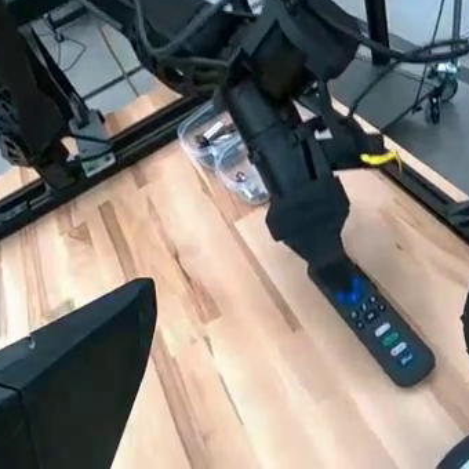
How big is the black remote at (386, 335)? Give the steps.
True size ≈ 12.3 cm
Opposite edges: (327, 264), (422, 378)
Size in the image = sqrt((422 - 327)^2 + (378 - 264)^2) = 148 px
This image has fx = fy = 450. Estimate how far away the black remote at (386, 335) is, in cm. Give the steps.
Distance = focal length * true size / size in the image = 450 * 12.3 / 148 = 37.4 cm
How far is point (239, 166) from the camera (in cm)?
62.3
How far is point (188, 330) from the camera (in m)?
0.484
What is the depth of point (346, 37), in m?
0.340
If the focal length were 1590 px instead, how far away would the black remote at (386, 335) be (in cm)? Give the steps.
Distance = focal length * true size / size in the image = 1590 * 12.3 / 148 = 132.1 cm
